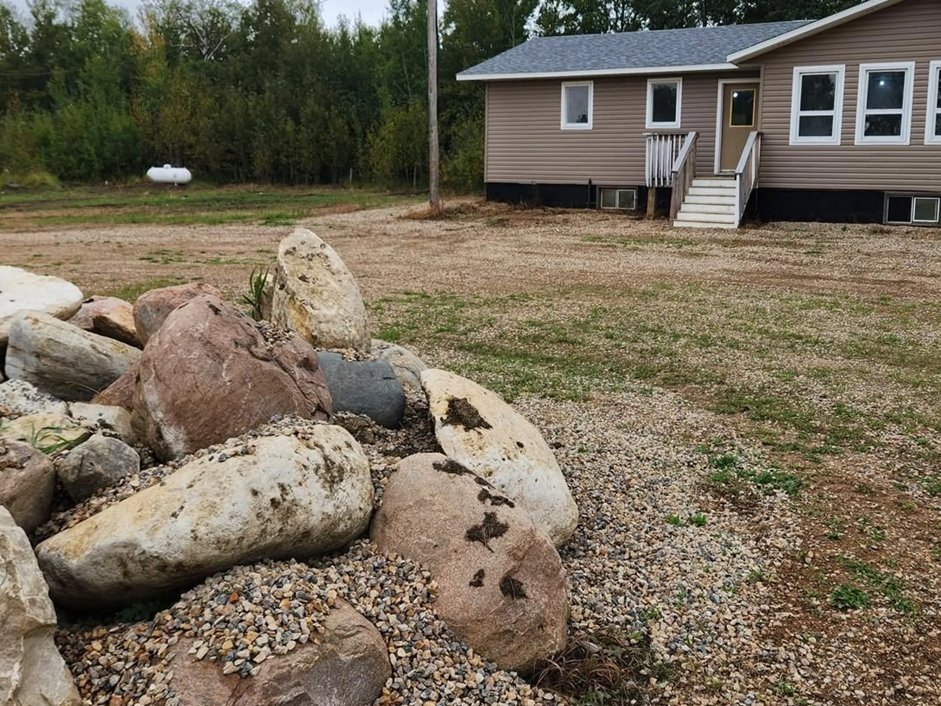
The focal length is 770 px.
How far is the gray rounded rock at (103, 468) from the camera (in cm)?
256.2
